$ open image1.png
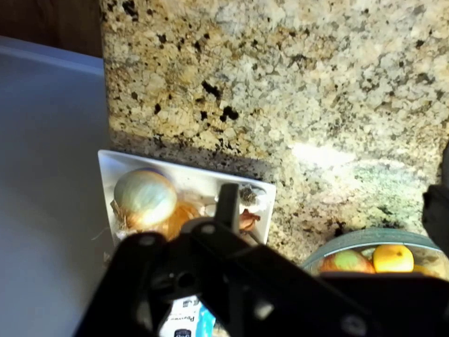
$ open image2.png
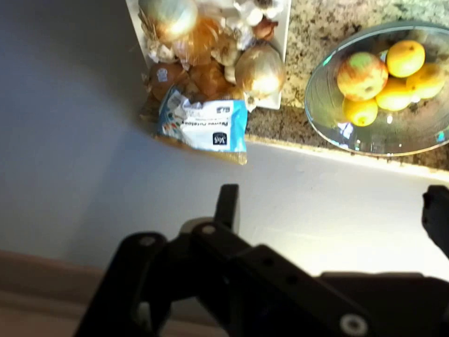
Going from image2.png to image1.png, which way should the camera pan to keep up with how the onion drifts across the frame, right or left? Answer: Left.
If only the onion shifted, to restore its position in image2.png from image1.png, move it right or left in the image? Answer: Right.
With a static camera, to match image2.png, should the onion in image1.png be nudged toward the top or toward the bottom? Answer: Toward the top.
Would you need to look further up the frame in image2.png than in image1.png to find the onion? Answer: Yes.
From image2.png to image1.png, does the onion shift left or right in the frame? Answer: Left.
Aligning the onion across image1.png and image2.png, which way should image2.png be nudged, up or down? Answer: Down.
